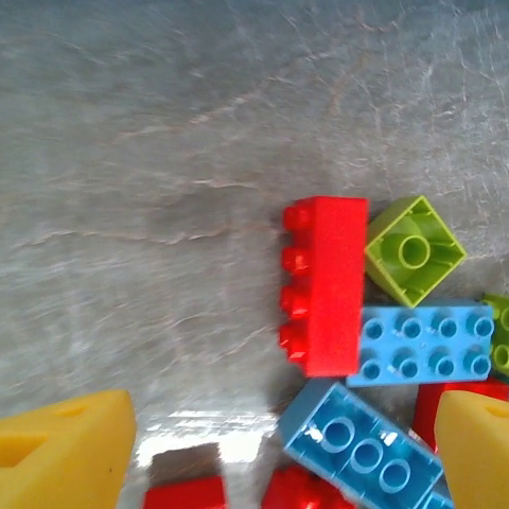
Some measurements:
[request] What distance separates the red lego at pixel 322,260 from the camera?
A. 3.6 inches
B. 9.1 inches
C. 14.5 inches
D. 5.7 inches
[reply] D
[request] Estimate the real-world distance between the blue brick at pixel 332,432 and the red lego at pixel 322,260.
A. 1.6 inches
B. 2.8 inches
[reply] B
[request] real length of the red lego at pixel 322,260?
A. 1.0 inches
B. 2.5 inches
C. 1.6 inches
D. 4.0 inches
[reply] B
